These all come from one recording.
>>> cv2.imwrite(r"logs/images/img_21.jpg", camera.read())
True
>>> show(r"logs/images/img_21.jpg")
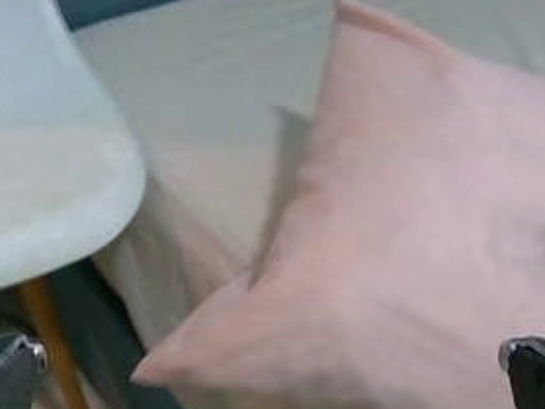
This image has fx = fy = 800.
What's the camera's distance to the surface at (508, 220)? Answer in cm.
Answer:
56
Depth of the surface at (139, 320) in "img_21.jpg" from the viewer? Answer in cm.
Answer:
82
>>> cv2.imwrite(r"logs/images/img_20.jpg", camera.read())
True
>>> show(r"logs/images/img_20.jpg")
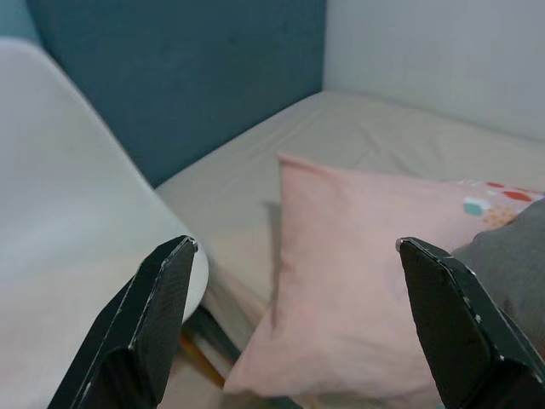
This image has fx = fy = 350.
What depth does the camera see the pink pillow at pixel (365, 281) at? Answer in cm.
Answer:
44
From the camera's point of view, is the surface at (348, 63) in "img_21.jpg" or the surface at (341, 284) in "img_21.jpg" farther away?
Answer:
surface at (348, 63) in "img_21.jpg"
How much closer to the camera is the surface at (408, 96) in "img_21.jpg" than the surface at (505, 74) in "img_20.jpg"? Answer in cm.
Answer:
26
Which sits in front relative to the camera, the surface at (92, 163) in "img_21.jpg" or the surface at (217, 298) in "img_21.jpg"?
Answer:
surface at (217, 298) in "img_21.jpg"
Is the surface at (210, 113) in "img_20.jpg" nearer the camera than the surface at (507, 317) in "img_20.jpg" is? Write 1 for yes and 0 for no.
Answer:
0
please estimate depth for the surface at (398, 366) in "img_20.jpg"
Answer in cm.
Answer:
39
